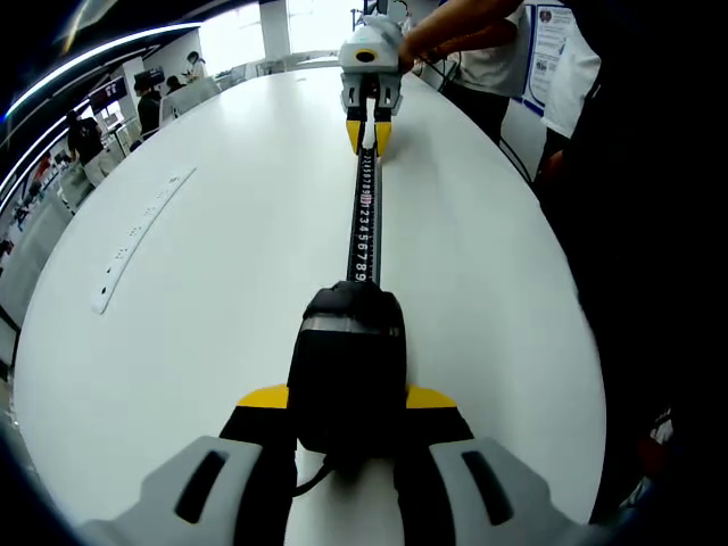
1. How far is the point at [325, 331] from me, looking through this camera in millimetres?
80 mm
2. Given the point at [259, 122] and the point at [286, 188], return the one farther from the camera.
The point at [259, 122]
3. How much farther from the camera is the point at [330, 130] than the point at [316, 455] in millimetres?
262 mm
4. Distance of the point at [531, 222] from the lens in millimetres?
246 mm
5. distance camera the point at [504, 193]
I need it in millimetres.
277 mm
